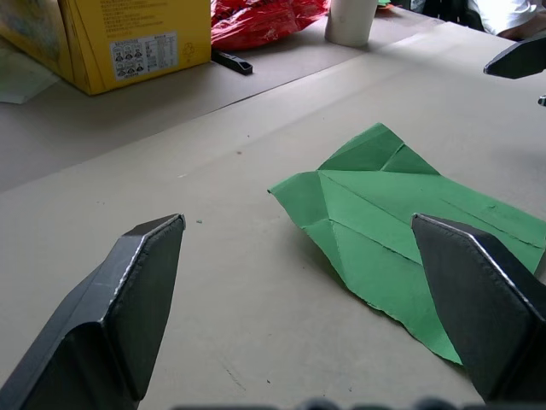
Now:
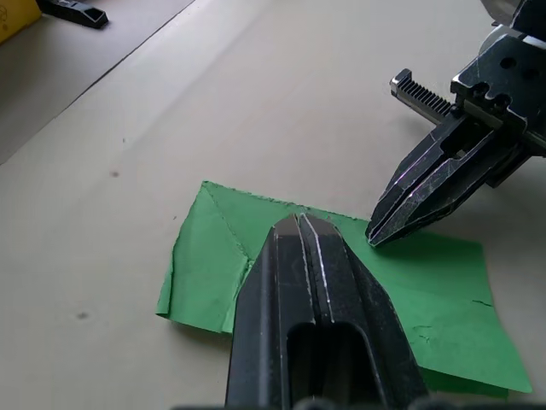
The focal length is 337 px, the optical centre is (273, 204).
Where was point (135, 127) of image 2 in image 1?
[258, 132]
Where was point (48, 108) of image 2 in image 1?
[202, 108]
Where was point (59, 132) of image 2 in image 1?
[206, 123]
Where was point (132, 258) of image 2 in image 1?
[241, 199]
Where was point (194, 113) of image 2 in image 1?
[301, 134]
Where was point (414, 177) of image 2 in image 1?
moved
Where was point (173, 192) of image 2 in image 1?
[277, 172]
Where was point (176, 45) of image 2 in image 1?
[296, 94]
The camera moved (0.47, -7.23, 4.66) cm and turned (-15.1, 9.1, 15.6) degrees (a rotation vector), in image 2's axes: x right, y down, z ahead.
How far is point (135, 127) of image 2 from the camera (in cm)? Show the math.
In image 1: (258, 132)
Lens distortion: small
Corrected for the turn = (258, 132) rotated by (15.1, -9.1, -15.6) degrees = (165, 44)
Disparity in y = 44 - 127 = -83 px
Pixels from centre = 44 - 204 = -160 px
Depth = (focal length × move down - pixels from centre × move ahead) / disparity = (337 × (-7.23) - (-160) × 4.66) / (-83) = (-2436.51 - (-745.6)) / (-83) = -1690.91 / (-83) = 20.4 cm
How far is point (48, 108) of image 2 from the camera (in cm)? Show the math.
In image 1: (202, 108)
Lens distortion: small
Corrected for the turn = (202, 108) rotated by (15.1, -9.1, -15.6) degrees = (91, 30)
Disparity in y = 30 - 108 = -78 px
Pixels from centre = 30 - 204 = -174 px
Depth = (focal length × move down - pixels from centre × move ahead) / disparity = (337 × (-7.23) - (-174) × 4.66) / (-78) = (-2436.51 - (-810.84)) / (-78) = -1625.67 / (-78) = 20.8 cm
